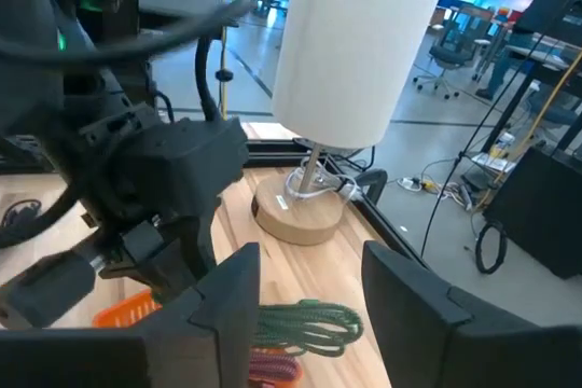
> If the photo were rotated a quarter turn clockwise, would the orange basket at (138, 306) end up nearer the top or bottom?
top
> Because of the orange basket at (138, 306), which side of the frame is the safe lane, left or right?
right
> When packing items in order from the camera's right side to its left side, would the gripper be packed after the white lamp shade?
yes
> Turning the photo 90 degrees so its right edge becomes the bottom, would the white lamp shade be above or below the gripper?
below
